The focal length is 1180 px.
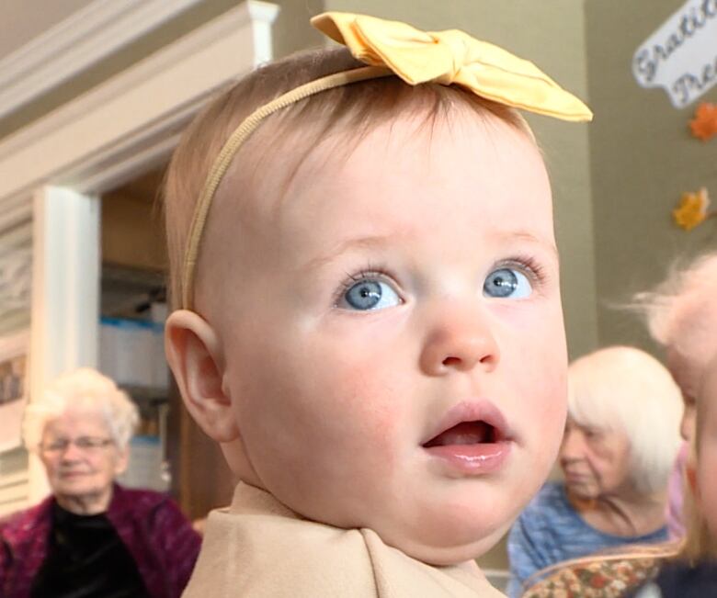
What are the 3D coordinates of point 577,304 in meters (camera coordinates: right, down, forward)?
(0.51, 0.01, 2.72)

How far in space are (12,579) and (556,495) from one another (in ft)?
3.74

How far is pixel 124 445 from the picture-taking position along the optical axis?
2598 millimetres

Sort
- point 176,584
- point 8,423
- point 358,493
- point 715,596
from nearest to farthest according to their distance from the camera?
point 358,493 → point 715,596 → point 176,584 → point 8,423

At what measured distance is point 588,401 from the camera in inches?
75.7

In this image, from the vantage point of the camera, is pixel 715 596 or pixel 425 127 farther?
pixel 715 596

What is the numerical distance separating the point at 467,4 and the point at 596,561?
1633mm

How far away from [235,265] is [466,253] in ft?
0.43

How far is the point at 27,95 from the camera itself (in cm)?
349

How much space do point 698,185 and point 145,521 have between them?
136 cm

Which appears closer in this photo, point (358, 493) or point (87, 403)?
point (358, 493)

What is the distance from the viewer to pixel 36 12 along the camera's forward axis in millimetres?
3221

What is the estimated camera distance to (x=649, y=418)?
1869 mm

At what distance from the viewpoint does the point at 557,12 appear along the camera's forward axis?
284cm

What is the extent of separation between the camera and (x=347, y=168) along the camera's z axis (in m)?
0.64

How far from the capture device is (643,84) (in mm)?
2652

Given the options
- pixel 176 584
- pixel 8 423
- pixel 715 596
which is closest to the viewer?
pixel 715 596

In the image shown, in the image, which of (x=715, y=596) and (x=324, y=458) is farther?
(x=715, y=596)

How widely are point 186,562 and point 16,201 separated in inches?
59.7

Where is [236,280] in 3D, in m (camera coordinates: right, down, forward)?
(-0.07, -0.01, 0.67)

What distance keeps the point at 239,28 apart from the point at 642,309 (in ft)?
3.61

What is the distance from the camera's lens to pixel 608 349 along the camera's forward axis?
6.54 ft

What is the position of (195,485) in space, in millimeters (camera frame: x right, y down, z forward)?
(-527, 602, 3795)
